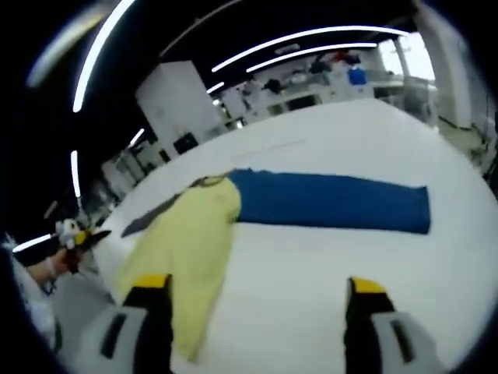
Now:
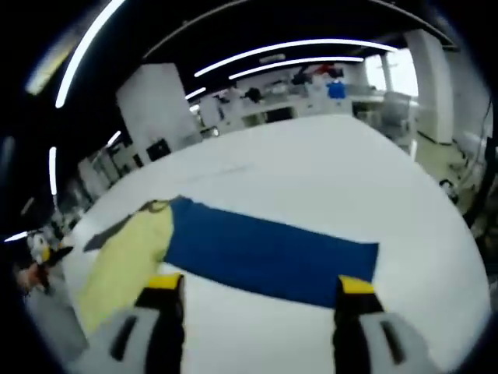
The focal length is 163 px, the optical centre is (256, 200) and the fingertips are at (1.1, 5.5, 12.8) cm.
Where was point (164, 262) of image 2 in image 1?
[237, 222]
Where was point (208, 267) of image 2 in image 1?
[292, 216]
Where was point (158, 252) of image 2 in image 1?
[230, 212]
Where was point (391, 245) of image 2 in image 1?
[437, 190]
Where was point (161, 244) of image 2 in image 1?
[232, 205]
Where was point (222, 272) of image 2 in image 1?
[306, 218]
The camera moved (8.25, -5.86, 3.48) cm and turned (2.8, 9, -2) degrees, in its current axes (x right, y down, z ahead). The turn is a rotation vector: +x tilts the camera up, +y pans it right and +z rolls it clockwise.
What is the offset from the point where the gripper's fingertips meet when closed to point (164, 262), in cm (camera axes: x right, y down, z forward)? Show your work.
In image 1: (237, 222)
Lens distortion: too large to triangulate
Depth by eye ≈ 23.7 cm
Right of the camera ≈ -16.0 cm
Down from the camera ≈ 10.6 cm
From the fingertips = (right, down, depth) - fingertips = (-16.0, 10.6, 23.7) - (1.1, 5.5, 12.8) = (-17.1, 5.1, 10.9) cm
Would the fingertips close on that exact spot? no
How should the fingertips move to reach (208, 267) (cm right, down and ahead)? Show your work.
In image 1: (292, 216)
Lens distortion: too large to triangulate
Depth by eye ≈ 21.0 cm
Right of the camera ≈ -6.9 cm
Down from the camera ≈ 9.4 cm
From the fingertips = (right, down, depth) - fingertips = (-6.9, 9.4, 21.0) - (1.1, 5.5, 12.8) = (-8.0, 3.9, 8.2) cm
Would the fingertips close on that exact spot? no
